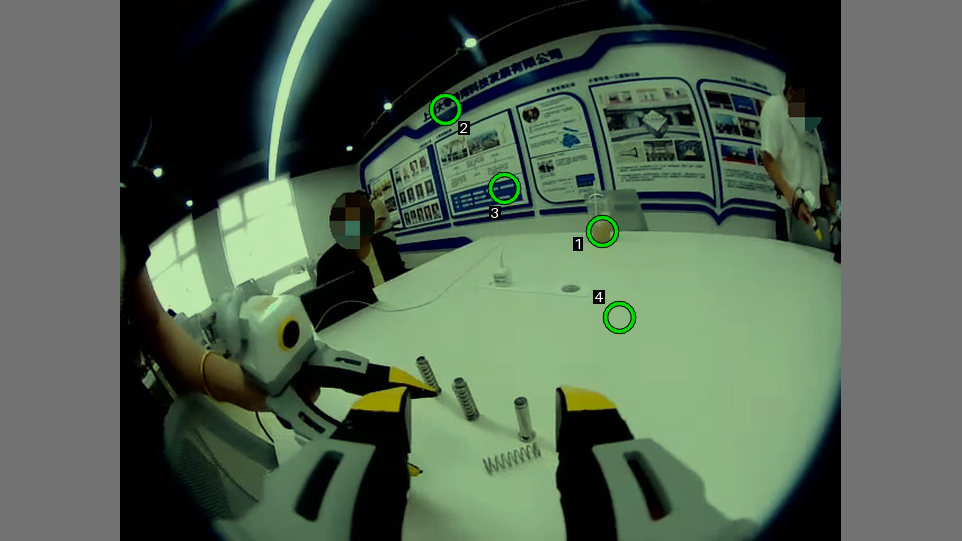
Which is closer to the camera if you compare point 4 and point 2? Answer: point 4
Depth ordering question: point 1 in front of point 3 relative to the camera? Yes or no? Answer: Yes
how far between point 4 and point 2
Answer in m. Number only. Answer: 3.04
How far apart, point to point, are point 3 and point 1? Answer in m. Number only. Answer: 1.86
